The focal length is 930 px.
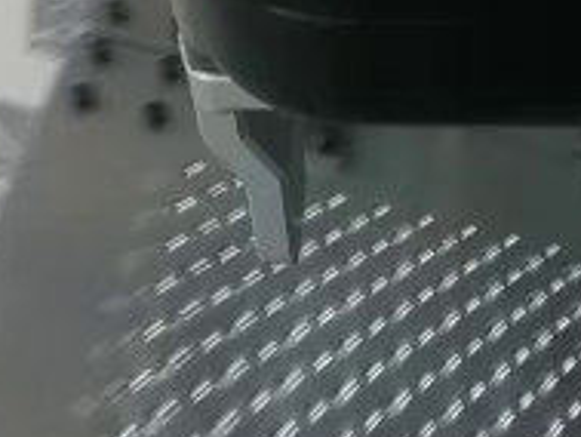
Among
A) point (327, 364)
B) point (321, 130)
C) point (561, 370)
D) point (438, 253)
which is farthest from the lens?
point (321, 130)

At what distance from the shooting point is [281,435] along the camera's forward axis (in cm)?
31.4

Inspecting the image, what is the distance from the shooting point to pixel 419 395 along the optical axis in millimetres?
337

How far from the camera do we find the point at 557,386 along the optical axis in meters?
0.353

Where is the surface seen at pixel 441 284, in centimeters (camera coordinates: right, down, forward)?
(6.1, 2.7, 37.5)

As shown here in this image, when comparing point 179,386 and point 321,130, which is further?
point 321,130

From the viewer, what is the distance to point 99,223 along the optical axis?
1.171ft

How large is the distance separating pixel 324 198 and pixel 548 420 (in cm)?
12.7

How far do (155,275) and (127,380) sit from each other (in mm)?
44

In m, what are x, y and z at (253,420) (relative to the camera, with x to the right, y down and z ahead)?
(-0.012, 0.067, 0.316)

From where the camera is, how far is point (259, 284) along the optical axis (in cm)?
35.4

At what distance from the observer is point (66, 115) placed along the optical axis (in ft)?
1.277

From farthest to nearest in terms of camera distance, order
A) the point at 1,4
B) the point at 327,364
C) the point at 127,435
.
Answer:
the point at 1,4, the point at 327,364, the point at 127,435

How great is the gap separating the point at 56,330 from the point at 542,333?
0.184m

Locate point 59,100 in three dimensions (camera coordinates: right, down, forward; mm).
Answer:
(-93, -48, 394)

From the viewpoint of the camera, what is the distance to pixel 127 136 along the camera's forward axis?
0.389m

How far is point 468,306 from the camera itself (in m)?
0.373

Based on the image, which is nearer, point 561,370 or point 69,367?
point 69,367

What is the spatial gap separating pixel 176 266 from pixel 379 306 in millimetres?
78

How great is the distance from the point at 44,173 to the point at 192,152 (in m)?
0.058

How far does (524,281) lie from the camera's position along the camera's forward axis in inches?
15.15

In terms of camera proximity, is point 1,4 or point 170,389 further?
point 1,4

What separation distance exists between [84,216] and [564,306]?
0.638 feet
